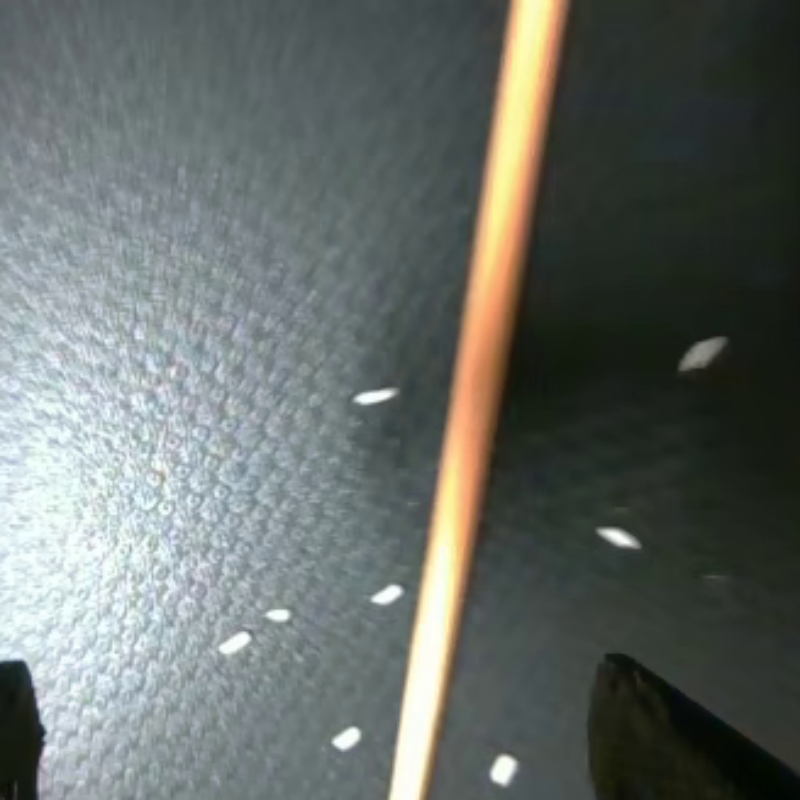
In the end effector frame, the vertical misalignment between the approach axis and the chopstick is 5.2 cm up.
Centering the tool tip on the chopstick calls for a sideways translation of 3.6 cm to the right.
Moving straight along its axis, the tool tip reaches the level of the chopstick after 8.4 cm.
